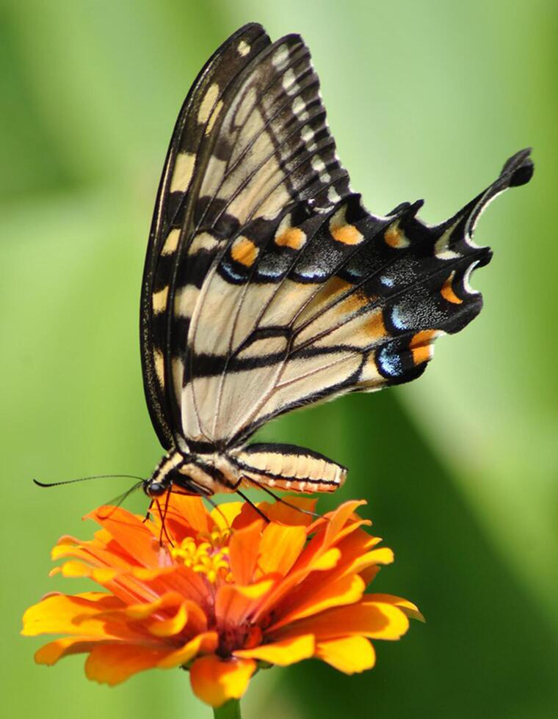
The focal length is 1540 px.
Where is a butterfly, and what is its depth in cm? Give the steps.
Location: (280, 276)
Edges: (254, 486), (305, 45)
Span in pixels = √((305 - 254)² + (486 - 45)²) = 444 px
Physical span ≈ 5.8 cm
Depth = focal length × physical span / span in pixels = 1540 × 5.8 / 444 = 20.1 cm
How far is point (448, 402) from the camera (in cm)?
23.3
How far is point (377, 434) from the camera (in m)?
0.243
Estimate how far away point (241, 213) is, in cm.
19.9
